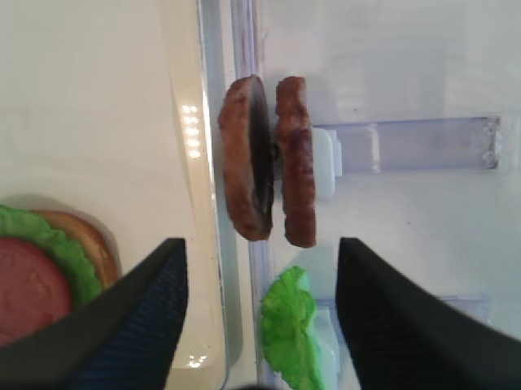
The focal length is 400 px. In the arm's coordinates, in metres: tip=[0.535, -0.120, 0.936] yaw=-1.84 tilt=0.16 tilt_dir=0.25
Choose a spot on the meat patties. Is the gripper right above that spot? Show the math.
Meat patties: at (269, 162)
Where the gripper would land: (273, 194)
Offset right in the image ~ -0.003 m
Offset up in the image ~ 0.015 m
Image right, in the arm's axes = (cos(yaw), sin(yaw)) = (cos(-1.84), sin(-1.84)) = (-0.266, -0.964)
Image up, in the arm's axes = (-sin(yaw), cos(yaw)) = (0.964, -0.266)
Move = offset right * image right + offset up * image up = -0.003 * (-0.266, -0.964) + 0.015 * (0.964, -0.266) = (0.015, -0.001) m
Goal = tip + move = (0.535, -0.120) + (0.015, -0.001) = (0.550, -0.121) m
Distance to move = sqrt(0.015**2 + (-0.001)**2) = 0.015 m
Lined up (within 0.02 m)? 0.015 < 0.02, so yes
